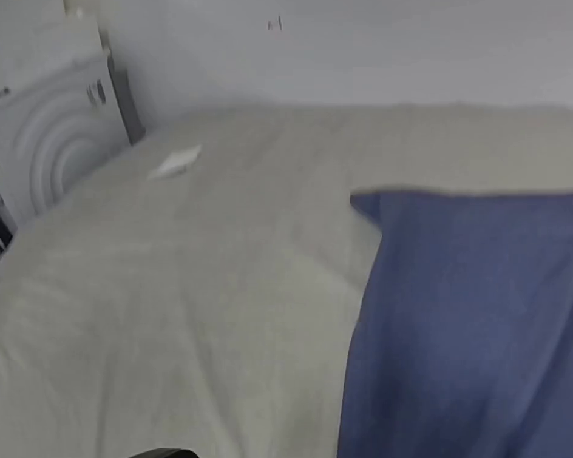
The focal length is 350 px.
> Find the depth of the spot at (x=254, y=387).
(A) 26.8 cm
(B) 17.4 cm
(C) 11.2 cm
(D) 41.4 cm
A
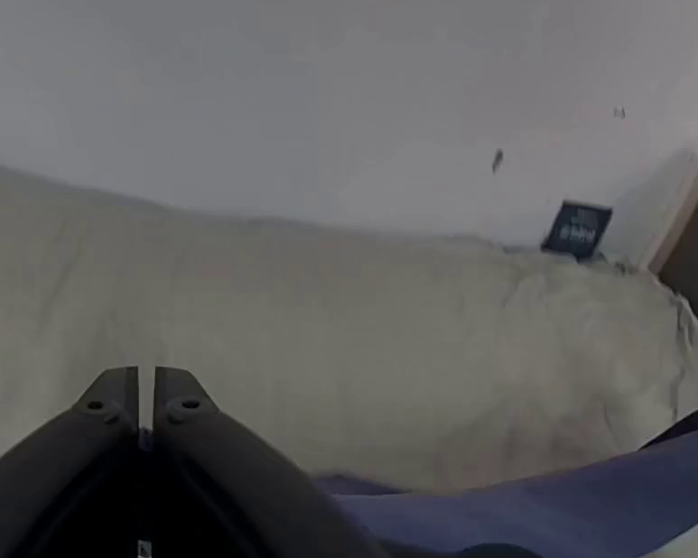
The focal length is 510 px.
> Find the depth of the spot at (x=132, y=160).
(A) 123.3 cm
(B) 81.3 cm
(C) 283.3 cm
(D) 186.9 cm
B
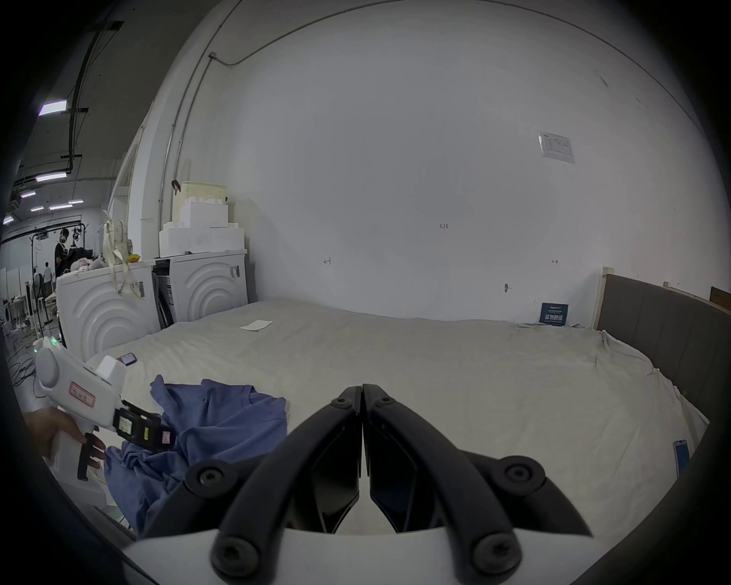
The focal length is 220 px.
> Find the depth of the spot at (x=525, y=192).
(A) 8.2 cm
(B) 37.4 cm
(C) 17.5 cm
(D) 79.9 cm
D
